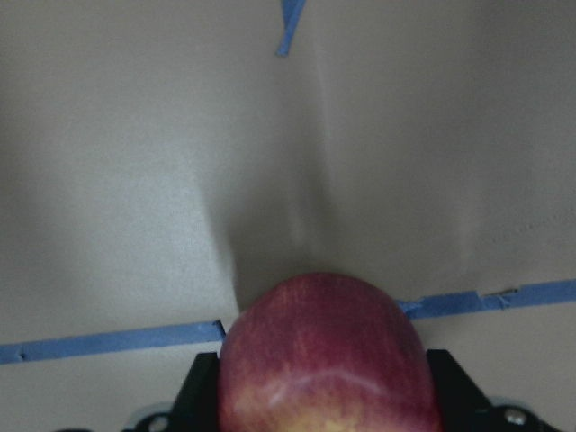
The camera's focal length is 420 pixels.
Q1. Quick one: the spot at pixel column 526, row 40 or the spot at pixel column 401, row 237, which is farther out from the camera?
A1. spot at pixel column 401, row 237

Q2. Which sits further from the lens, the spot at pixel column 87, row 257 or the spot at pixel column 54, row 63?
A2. spot at pixel column 87, row 257

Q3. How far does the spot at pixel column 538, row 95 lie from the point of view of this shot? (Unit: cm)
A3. 13.2

